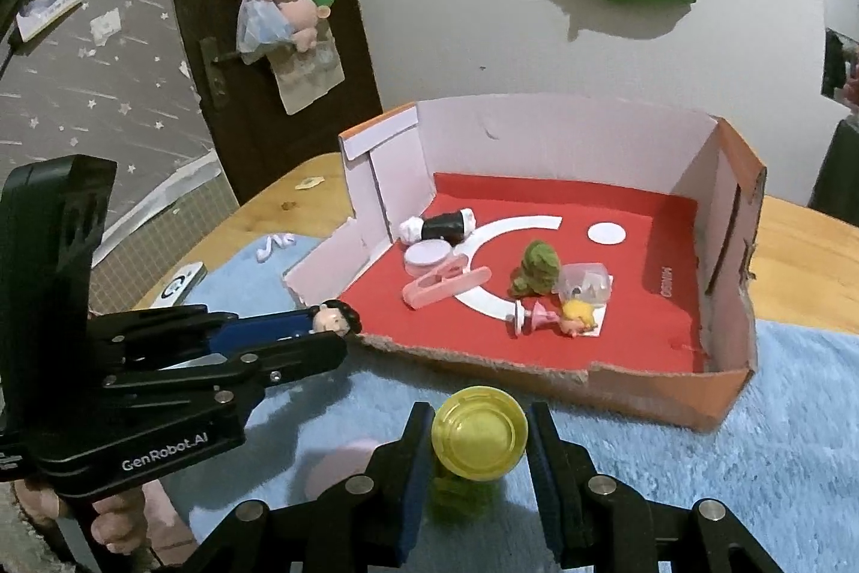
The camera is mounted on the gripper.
Width-wise, the green fuzzy toy @ column 538, row 273 comes in at 0.026 meters.
Lengthwise, the green fuzzy toy @ column 538, row 273 comes in at around 0.037 meters.
Between the green fuzzy toy @ column 538, row 273 and the yellow cap @ column 478, row 433, the one more in the foreground is the yellow cap.
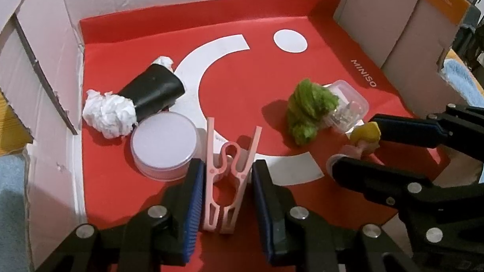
Width-wise, the green toy @ column 312, row 101 comes in at 0.024 meters.
